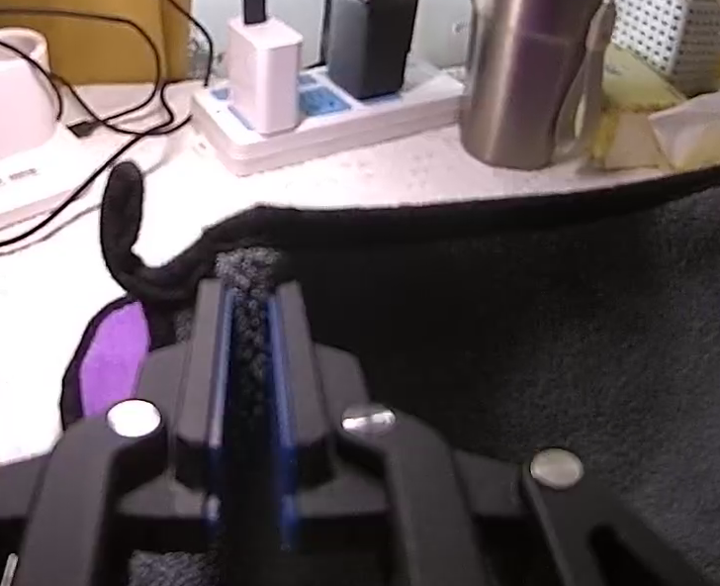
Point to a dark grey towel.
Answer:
(593, 334)

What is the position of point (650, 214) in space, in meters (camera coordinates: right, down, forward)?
(0.097, -0.021, 0.185)

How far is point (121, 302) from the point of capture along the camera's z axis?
25.0 cm

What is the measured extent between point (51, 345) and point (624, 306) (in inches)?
8.48

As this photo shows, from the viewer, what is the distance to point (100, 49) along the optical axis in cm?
33.6

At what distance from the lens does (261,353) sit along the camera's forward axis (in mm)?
122

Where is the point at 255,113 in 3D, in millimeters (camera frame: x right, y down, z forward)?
(-58, -100, 326)

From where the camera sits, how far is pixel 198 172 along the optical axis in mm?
340

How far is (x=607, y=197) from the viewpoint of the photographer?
0.180 m

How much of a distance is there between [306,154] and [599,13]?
0.200 meters

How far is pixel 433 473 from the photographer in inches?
3.06

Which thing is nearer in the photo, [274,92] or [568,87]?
[274,92]

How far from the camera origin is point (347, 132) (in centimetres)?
37.0

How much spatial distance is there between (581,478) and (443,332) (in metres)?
0.072

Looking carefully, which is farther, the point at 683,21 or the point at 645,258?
the point at 683,21

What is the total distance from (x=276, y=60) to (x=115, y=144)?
120 mm

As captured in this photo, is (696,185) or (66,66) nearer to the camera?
(696,185)

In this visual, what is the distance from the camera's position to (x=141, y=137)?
35.2 centimetres
